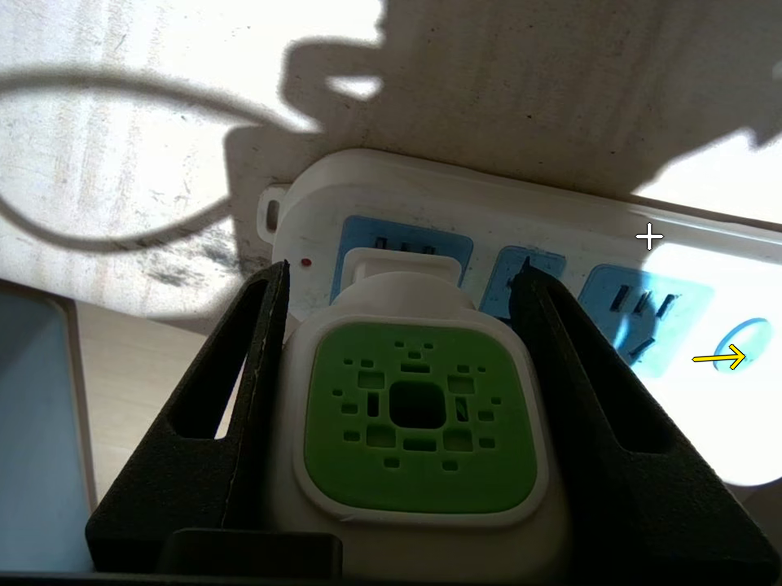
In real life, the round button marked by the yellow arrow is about 2.0 cm long.
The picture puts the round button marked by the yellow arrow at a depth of 15.9 cm.
